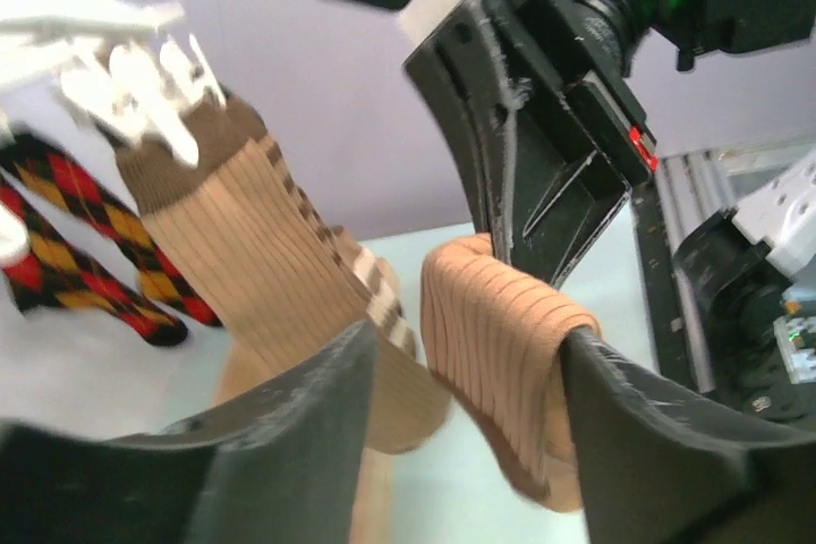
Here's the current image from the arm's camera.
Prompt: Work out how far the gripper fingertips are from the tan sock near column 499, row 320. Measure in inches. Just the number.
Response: 0.4

